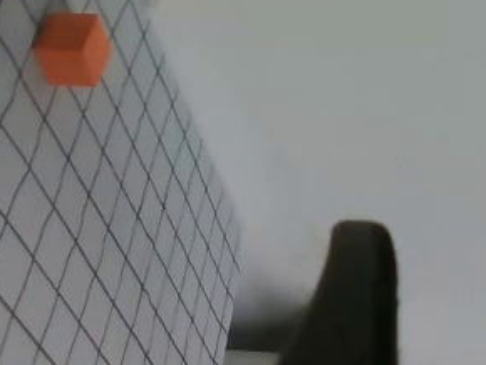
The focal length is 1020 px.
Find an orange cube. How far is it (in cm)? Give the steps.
Pixel: (71, 47)
Opposite edges: (34, 47), (109, 51)
Span in the image = √((109 - 34)² + (51 - 47)²) = 75 px
True span ≈ 5.3 cm
Distance from the camera = focal length × true span / span in the image = 1020 × 5.3 / 75 = 72.1 cm
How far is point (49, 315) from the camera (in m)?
0.740
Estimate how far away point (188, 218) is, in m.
1.028
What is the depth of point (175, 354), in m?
0.982
